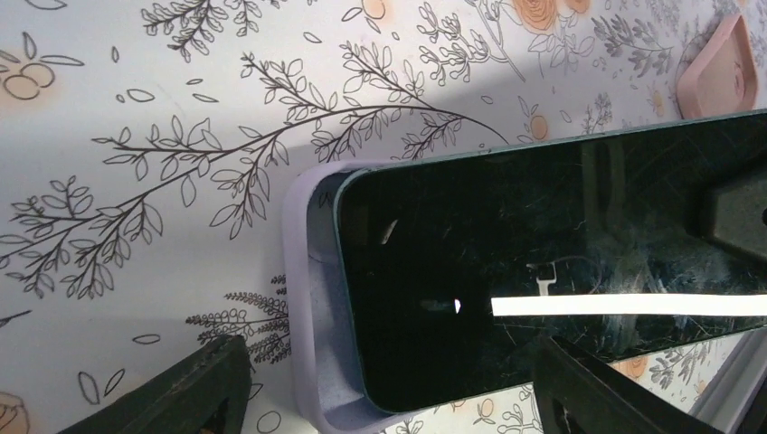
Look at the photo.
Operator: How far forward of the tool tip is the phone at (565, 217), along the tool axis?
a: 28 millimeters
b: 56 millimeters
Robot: a
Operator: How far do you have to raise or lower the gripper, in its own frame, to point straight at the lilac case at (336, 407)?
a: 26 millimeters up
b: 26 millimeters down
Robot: b
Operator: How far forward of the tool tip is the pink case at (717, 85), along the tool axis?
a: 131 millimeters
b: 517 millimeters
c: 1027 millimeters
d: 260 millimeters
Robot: d
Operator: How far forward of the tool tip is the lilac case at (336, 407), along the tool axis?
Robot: 7 millimeters.
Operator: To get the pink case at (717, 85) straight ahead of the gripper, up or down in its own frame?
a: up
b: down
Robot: a
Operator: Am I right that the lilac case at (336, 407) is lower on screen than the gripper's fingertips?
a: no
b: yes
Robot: b
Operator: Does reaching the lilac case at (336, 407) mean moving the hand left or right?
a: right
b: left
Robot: b
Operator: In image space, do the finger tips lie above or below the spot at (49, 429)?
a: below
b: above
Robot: b
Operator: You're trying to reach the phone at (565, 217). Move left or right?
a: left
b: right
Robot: b
